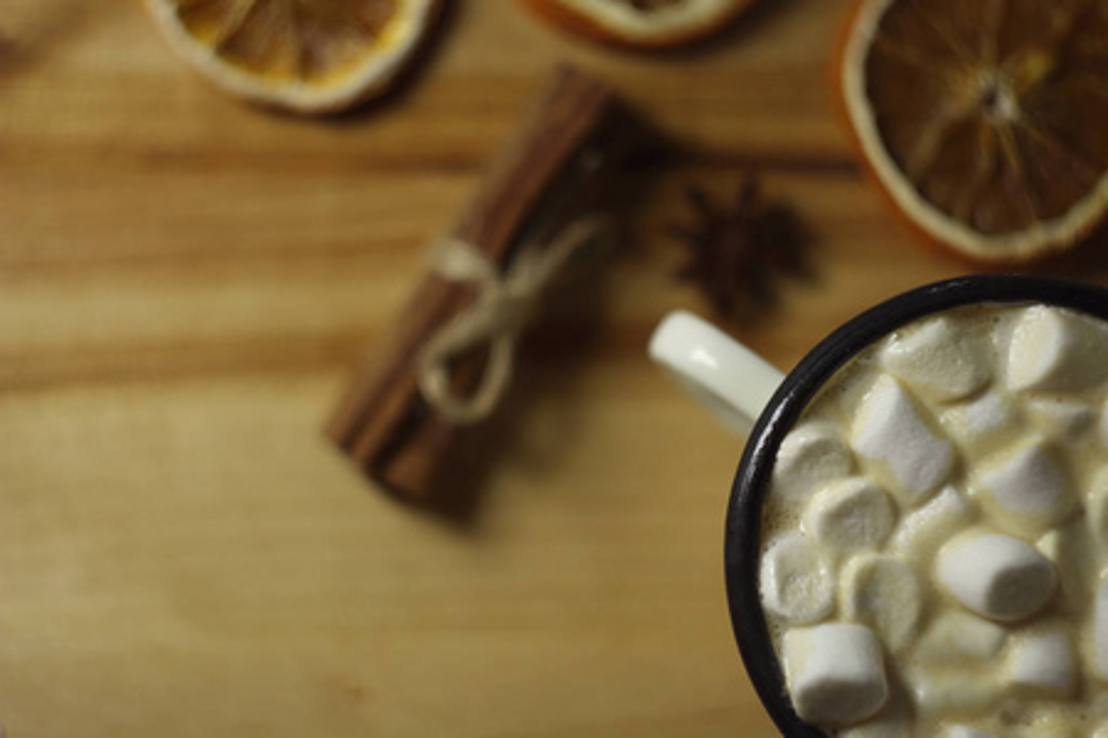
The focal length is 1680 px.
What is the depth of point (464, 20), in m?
0.338
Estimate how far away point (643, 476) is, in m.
0.335
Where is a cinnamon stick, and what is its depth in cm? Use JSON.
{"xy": [498, 230], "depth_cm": 32.4}
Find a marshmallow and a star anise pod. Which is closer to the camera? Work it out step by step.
Marshmallow: pixel (902, 441), depth: about 24.4 cm
Star anise pod: pixel (742, 252), depth: about 33.1 cm
Compare the depths: 24.4 < 33.1
Closer to the camera: marshmallow
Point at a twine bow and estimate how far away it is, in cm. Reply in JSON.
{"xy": [491, 316], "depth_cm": 32.3}
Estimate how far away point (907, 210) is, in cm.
32.5
